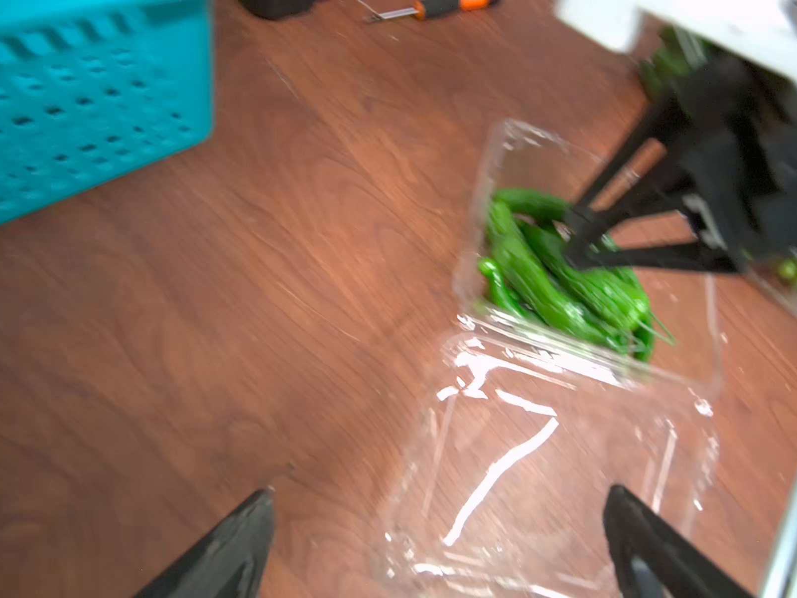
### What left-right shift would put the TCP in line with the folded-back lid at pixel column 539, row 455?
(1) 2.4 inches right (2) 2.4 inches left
(1)

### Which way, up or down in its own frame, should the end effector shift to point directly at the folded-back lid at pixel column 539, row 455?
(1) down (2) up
(1)

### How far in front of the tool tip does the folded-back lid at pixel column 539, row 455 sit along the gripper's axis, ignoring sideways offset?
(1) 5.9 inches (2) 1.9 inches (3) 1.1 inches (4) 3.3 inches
(4)

